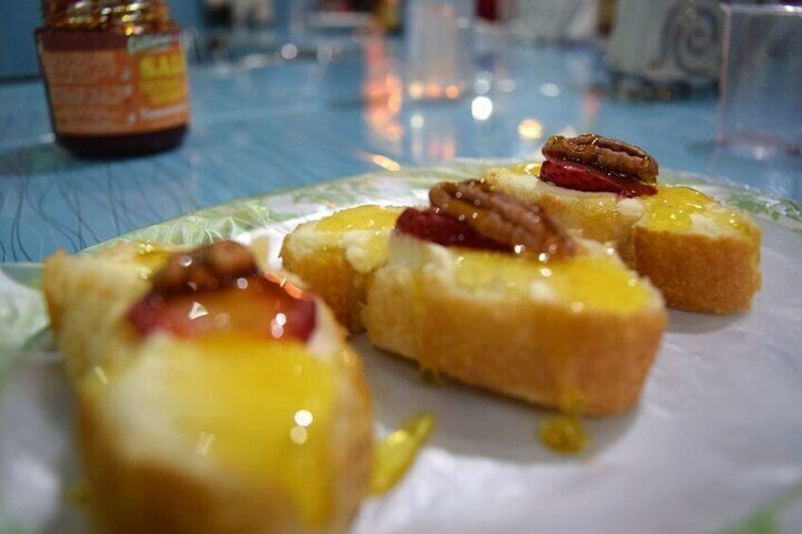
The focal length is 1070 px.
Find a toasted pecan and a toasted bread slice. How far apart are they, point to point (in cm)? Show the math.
Toasted pecan: at (503, 217), depth ≈ 21.4 cm
Toasted bread slice: at (111, 299), depth ≈ 19.6 cm
Difference in the image plane ≈ 7.5 cm
Depth difference = 21.4 − 19.6 = 1.8 cm
Straight-line distance = √(difference in the image plane² + depth difference²) = √(7.5² + 1.8²) = 7.7 cm
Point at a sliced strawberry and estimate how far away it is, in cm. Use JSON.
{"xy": [230, 310], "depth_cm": 18.3}
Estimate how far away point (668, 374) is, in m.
0.21
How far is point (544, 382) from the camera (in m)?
0.20
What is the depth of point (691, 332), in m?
0.23
